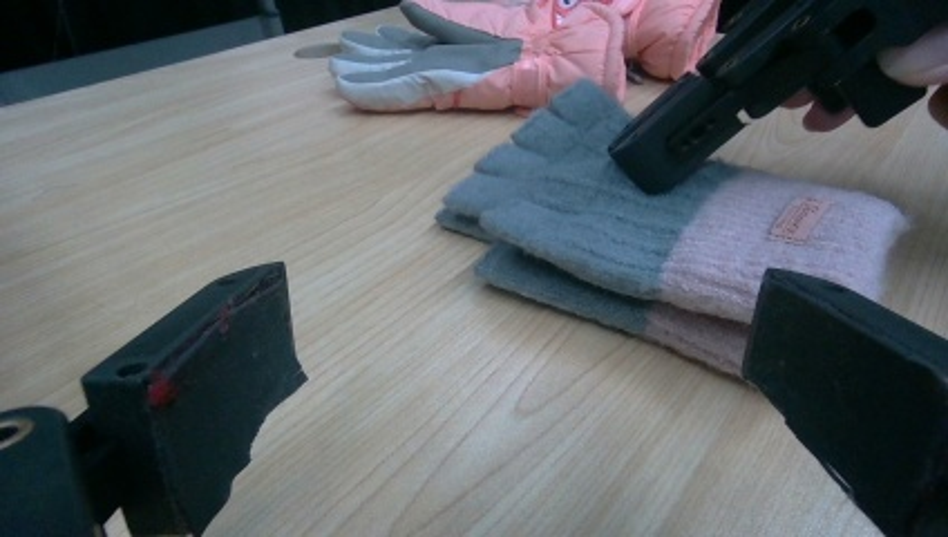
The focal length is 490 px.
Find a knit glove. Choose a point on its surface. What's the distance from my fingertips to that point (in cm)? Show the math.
Where the fingertips would meet: at (515, 301), depth ≈ 11.4 cm
Knit glove: at (683, 247), depth ≈ 15.8 cm
Forward = object depth - fingertip depth = 15.8 - 11.4 = 4.4 cm
Right of the fingertips ≈ 5.8 cm
Down from the fingertips ≈ -1.5 cm
Total distance = sqrt(forward^2 + right^2 + down^2) = sqrt(4.4^2 + 5.8^2 + (-1.5)^2) = 7.4 cm
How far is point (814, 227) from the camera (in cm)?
15.2
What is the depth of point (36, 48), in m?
1.215
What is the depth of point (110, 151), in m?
0.306
